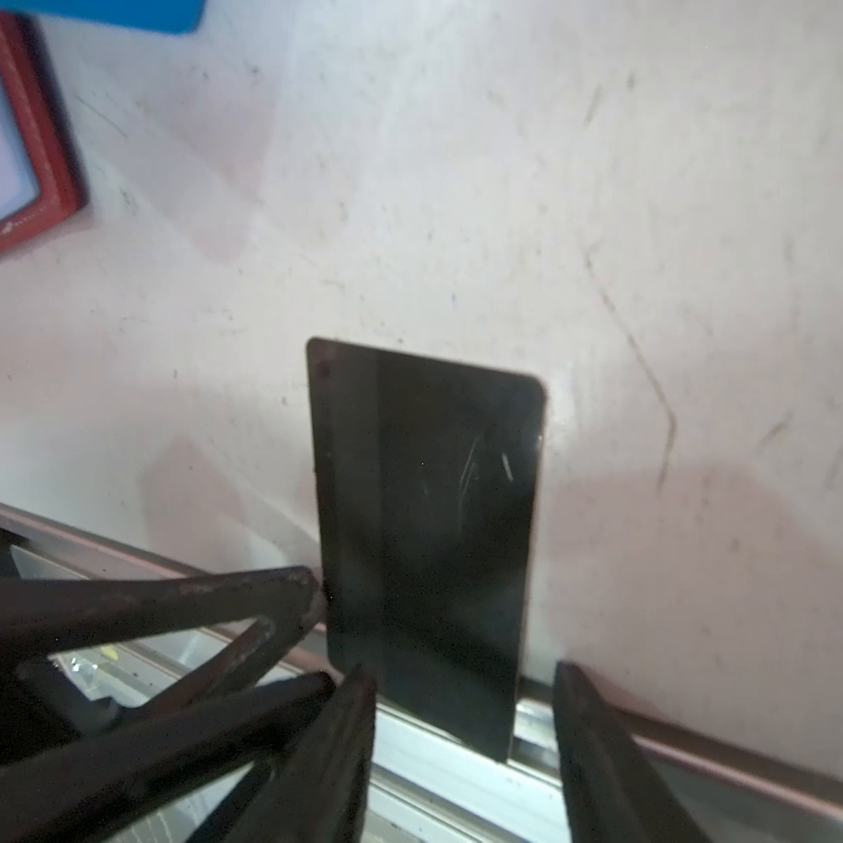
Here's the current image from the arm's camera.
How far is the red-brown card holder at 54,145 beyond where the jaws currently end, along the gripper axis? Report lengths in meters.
0.073 meters
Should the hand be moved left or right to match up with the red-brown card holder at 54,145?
Left
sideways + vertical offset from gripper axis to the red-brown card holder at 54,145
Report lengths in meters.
0.099 meters to the left and 0.092 meters up
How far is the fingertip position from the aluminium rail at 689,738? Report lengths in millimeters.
43 millimeters
